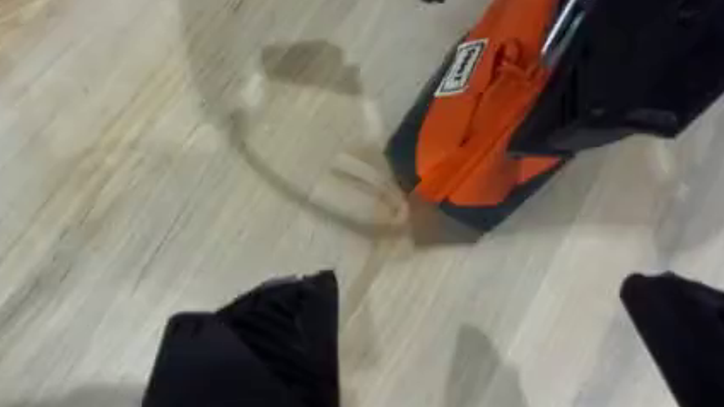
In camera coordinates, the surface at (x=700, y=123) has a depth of 42.0 centimeters.
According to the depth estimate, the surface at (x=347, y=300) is 32.9 centimeters from the camera.
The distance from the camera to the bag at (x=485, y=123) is 29.8 centimeters.
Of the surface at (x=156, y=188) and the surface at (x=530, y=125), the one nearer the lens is the surface at (x=530, y=125).
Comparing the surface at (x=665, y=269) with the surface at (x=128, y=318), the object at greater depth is the surface at (x=665, y=269).
